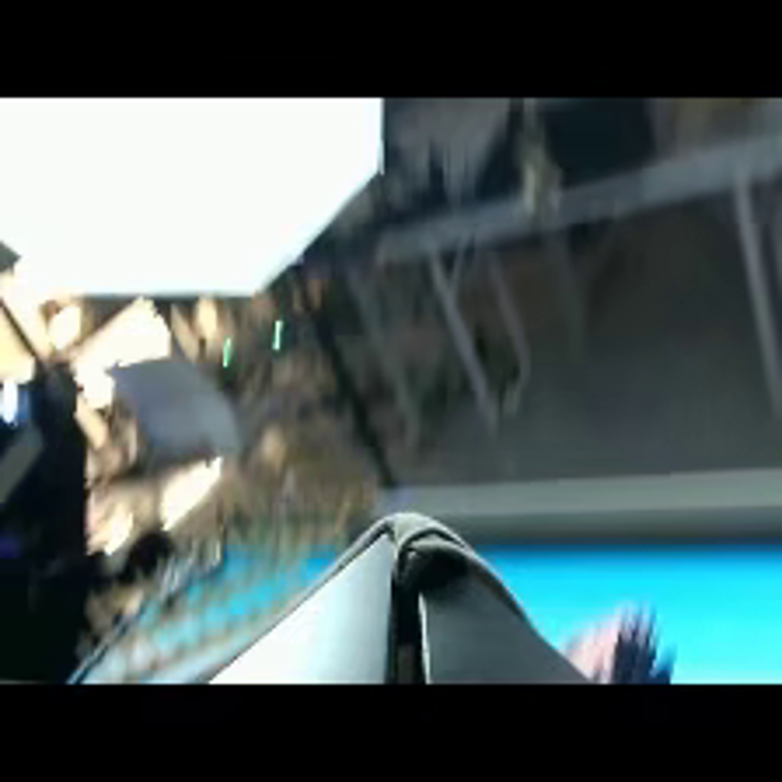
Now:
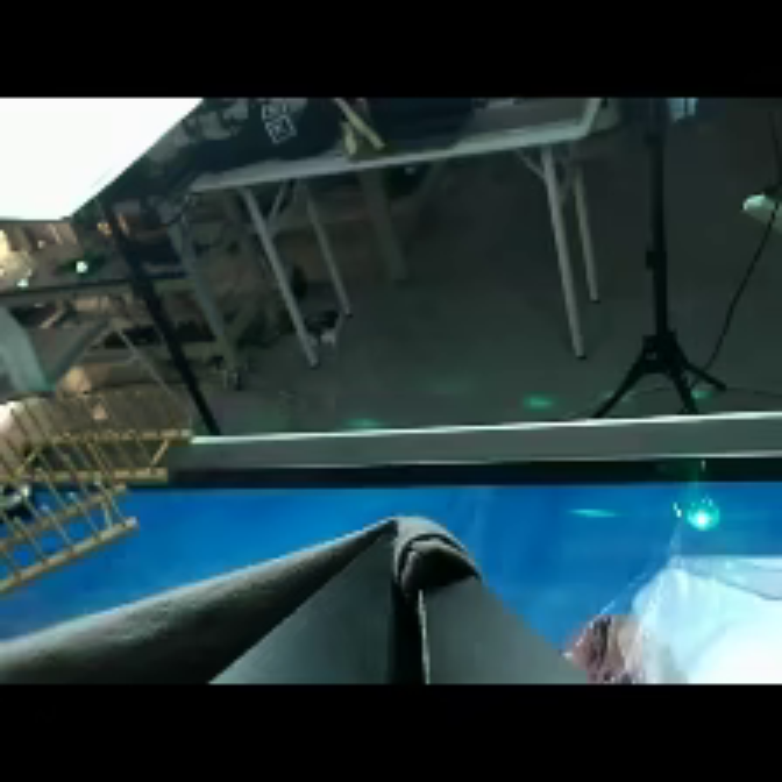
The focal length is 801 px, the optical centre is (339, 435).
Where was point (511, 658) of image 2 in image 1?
on the gripper
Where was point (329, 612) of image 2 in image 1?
on the gripper
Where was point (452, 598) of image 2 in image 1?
on the gripper
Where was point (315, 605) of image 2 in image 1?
on the gripper
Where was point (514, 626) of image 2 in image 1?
on the gripper
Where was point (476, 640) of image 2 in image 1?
on the gripper
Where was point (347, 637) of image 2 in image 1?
on the gripper
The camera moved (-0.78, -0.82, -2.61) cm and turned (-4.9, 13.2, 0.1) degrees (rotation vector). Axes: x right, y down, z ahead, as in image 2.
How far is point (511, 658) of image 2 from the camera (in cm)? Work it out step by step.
Match in image 1: it moves with the camera, so can't triangulate
Depth ≈ 10.9 cm
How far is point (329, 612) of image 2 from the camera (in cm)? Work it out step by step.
Match in image 1: it moves with the camera, so can't triangulate
Depth ≈ 12.4 cm
